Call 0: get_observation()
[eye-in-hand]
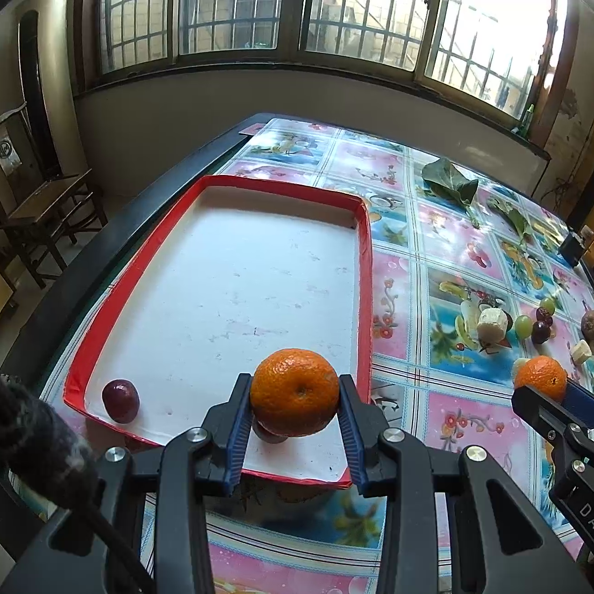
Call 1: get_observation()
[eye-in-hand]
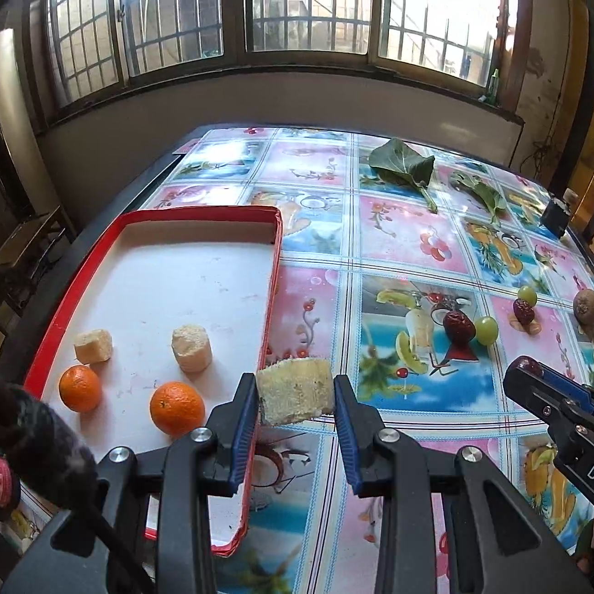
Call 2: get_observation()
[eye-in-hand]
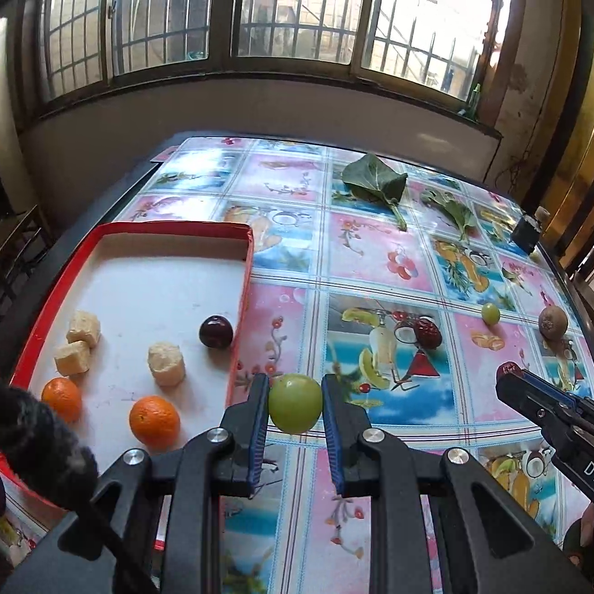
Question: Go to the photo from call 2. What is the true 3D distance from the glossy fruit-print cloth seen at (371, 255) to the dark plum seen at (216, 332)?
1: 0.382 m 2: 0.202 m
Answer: 2: 0.202 m

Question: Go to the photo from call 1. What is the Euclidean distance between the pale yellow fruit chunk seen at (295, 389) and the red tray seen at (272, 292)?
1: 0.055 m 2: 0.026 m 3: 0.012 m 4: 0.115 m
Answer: 4: 0.115 m

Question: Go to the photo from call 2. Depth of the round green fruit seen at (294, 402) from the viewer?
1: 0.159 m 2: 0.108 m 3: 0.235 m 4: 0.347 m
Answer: 2: 0.108 m

